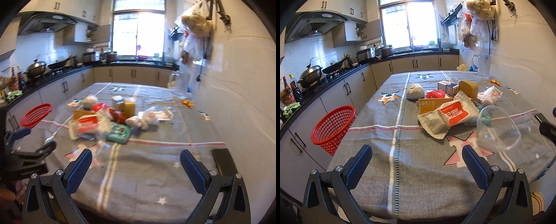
The grey tied bag at x=415, y=91 is farther from the camera than the orange carton at x=430, y=105 by 9 cm.
Relative to the camera, the crumpled white bag at x=491, y=95 sits at a depth of 26 cm.
Between the table at x=383, y=181 and the crumpled white bag at x=491, y=95, the distance is 35 cm.
